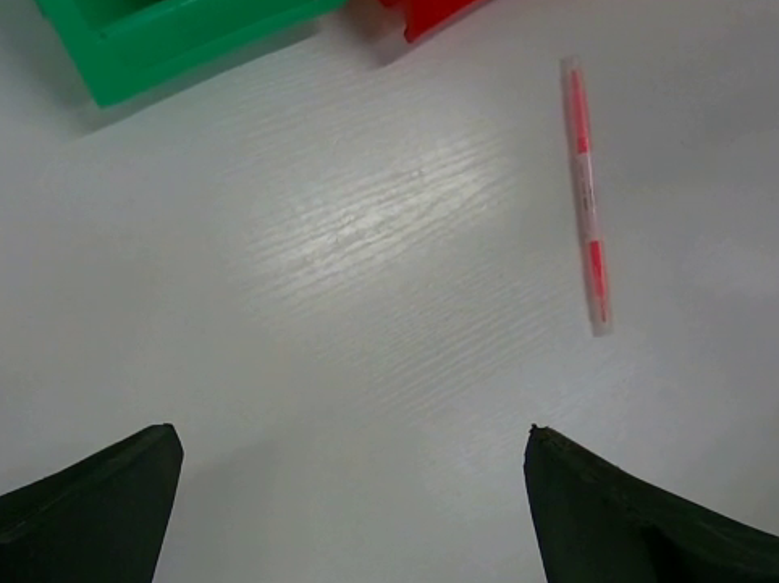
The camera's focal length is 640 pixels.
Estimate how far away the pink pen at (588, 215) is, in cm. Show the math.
True size ≈ 15.5 cm
Opposite edges: (570, 57), (602, 334)
Size in the image = √((602 - 570)² + (334 - 57)²) = 279 px
Depth = focal length × true size / size in the image = 640 × 15.5 / 279 = 35.6 cm
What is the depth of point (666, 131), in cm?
36.6
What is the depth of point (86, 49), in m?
0.238
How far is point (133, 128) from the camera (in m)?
0.286
